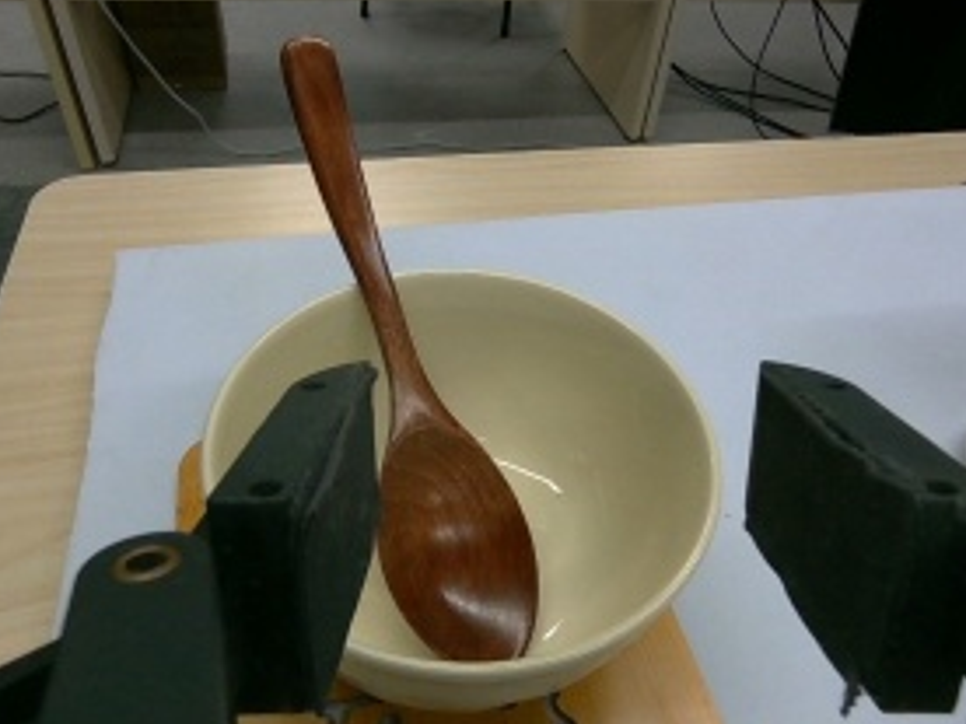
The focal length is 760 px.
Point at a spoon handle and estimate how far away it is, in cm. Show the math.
Location: (309, 64)
Endpoints: (300, 38), (411, 410)
Size in the image = √((411 - 300)² + (410 - 38)²) = 388 px
Physical size ≈ 11.1 cm
Distance = focal length · physical size / size in the image = 760 · 11.1 / 388 = 21.7 cm
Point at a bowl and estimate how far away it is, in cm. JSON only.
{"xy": [572, 400], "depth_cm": 22.8}
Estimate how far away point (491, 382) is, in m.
0.24
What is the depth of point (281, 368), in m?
0.20
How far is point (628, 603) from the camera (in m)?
0.18
